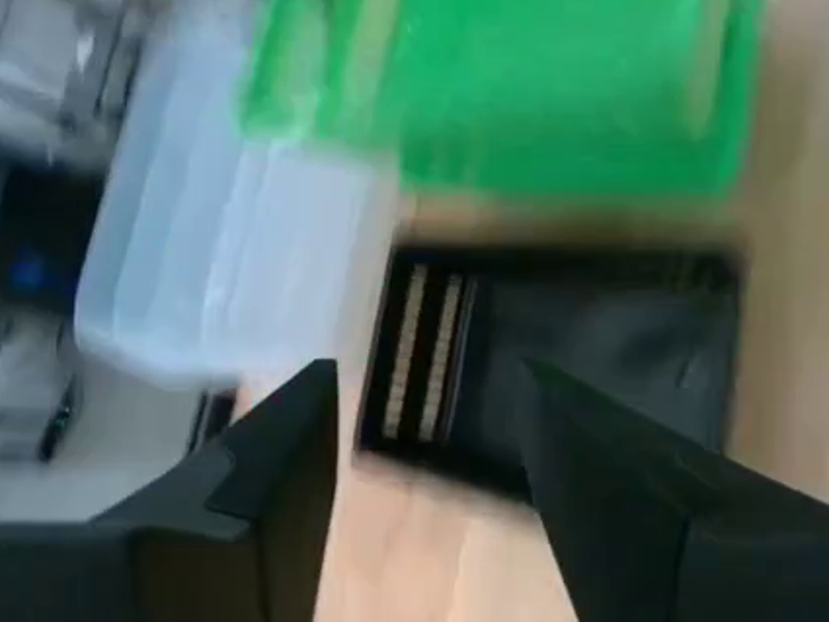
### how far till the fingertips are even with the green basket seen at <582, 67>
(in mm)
Roughly 121 millimetres

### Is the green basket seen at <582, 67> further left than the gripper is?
No

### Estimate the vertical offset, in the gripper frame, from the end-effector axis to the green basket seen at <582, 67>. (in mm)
50 millimetres up

